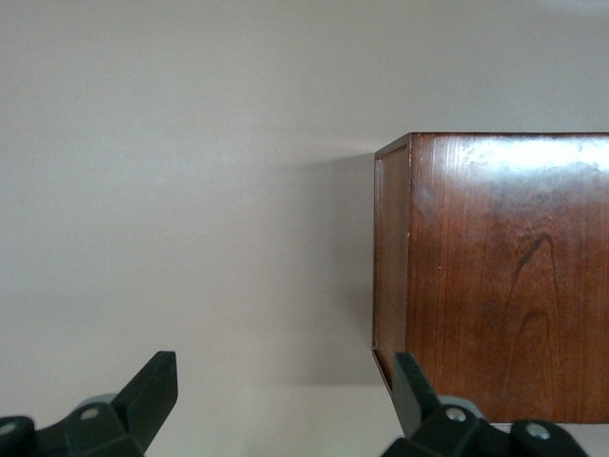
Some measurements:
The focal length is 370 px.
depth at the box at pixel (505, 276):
17 inches
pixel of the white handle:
No white handle visible
